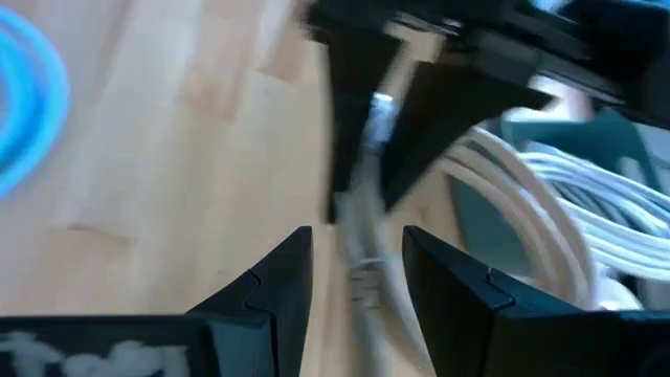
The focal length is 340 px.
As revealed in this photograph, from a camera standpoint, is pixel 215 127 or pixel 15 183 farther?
pixel 215 127

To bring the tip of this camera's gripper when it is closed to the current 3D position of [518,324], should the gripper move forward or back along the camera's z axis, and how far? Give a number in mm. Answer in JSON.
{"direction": "back", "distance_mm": 53}

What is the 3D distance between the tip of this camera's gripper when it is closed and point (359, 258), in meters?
0.006

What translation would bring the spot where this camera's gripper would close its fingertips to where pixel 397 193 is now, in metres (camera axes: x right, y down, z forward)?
(0.013, -0.016, 0.018)

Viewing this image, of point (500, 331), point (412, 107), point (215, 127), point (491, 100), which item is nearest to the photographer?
point (500, 331)

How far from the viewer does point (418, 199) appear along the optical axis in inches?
11.89

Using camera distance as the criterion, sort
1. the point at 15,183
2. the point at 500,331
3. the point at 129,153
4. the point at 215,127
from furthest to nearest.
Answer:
the point at 215,127
the point at 129,153
the point at 15,183
the point at 500,331

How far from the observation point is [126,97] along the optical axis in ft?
0.735

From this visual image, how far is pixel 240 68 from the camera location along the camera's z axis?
264mm

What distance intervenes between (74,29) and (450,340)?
281 millimetres

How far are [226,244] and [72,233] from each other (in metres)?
0.086

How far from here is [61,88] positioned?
0.652 feet

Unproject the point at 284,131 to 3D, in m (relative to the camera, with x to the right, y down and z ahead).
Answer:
(-0.038, -0.044, 0.266)

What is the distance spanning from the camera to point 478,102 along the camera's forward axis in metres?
0.106

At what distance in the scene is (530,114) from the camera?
1.090 feet

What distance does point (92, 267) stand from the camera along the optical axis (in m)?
0.193

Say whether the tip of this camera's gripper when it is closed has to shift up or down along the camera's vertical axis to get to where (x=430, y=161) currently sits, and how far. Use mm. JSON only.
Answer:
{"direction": "up", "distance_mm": 28}

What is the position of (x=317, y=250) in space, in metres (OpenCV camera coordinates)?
(-0.012, 0.047, 0.251)

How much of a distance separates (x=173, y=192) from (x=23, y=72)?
10.3 centimetres

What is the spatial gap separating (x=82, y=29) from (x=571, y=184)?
40.0 centimetres

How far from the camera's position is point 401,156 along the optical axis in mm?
124

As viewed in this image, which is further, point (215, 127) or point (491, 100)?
point (215, 127)

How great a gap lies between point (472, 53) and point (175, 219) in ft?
0.634

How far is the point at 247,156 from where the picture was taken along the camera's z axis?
9.78 inches

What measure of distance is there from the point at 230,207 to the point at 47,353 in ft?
0.664

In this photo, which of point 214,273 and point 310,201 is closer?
point 214,273

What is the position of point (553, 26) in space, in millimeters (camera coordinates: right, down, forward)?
(68, -50, 105)
